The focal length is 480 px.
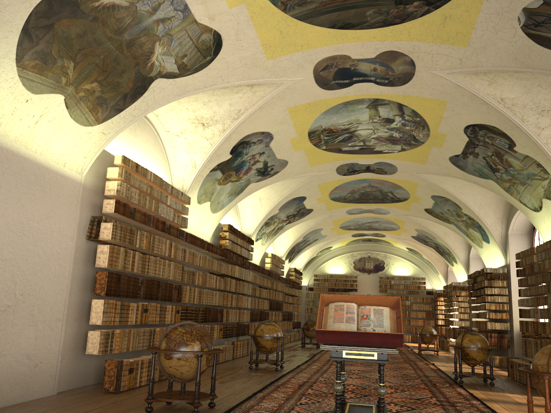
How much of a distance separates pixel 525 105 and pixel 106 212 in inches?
390

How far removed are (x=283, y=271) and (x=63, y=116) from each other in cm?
2097

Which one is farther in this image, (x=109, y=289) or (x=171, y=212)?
(x=171, y=212)

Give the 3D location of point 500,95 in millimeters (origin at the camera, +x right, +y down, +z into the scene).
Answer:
(5325, -2853, 11281)

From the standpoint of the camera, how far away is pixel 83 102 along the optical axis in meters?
8.74

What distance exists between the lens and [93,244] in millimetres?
10155

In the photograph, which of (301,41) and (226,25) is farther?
(301,41)

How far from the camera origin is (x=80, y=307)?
31.8 ft

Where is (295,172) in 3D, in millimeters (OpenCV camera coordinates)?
(753, -1677, 18299)

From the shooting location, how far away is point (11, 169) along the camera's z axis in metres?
7.69

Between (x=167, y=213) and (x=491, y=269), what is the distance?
13559 mm

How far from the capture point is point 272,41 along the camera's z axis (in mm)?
10074

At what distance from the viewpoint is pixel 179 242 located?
1369cm

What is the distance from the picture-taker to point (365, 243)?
3799cm

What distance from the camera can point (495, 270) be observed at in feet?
62.8

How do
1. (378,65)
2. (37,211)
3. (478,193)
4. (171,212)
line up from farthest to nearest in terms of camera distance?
(478,193), (171,212), (378,65), (37,211)

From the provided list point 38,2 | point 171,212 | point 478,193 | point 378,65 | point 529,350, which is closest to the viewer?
point 38,2

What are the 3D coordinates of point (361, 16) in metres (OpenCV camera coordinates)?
(1.72, -3.97, 9.51)

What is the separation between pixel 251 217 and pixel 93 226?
11624 millimetres

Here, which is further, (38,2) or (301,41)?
(301,41)

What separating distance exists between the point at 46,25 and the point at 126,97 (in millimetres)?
2427

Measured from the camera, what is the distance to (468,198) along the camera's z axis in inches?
753

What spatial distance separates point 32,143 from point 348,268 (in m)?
31.8
